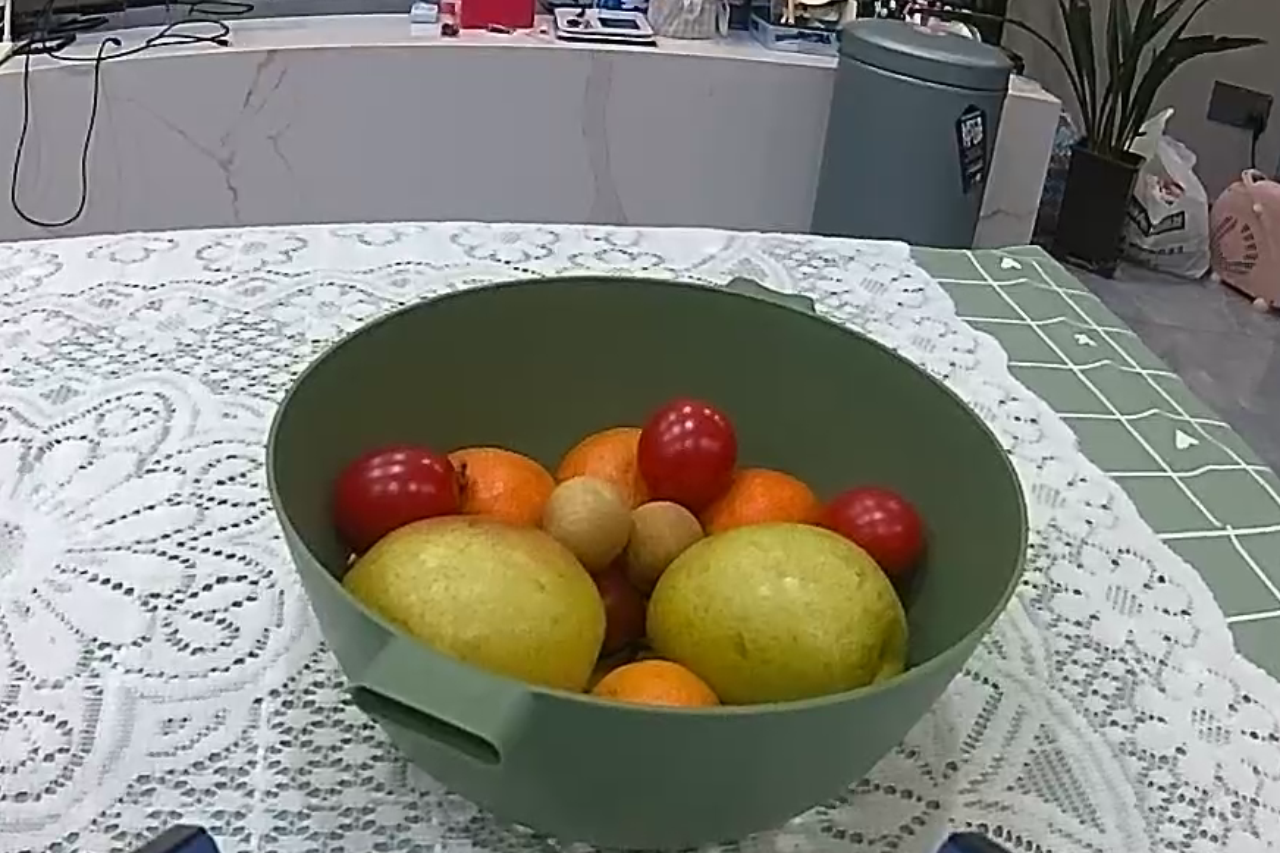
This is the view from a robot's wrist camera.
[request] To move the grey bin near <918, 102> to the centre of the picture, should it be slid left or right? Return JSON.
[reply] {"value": "left"}
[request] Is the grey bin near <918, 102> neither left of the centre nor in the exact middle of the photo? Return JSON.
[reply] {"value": "yes"}
